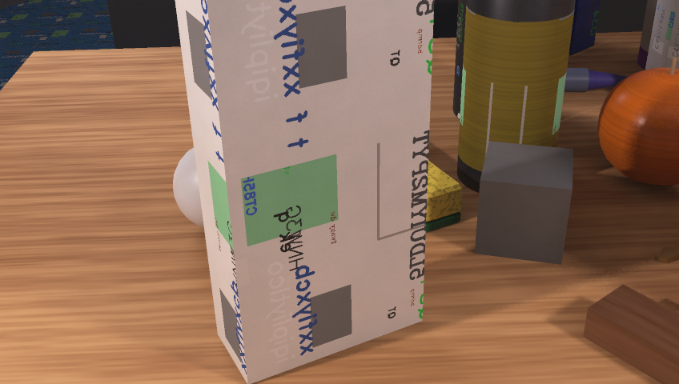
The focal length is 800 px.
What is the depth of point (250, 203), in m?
0.306
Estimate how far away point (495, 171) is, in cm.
41.5
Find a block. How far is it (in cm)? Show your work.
Location: (524, 202)
Opposite edges: (516, 259), (531, 145)
Size in the image = √((531 − 516)² + (259 − 145)²) = 115 px
Real size ≈ 6.3 cm
Depth = focal length × real size ÷ size in the image = 800 × 6.3 ÷ 115 = 43.8 cm
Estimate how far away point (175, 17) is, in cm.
103.8
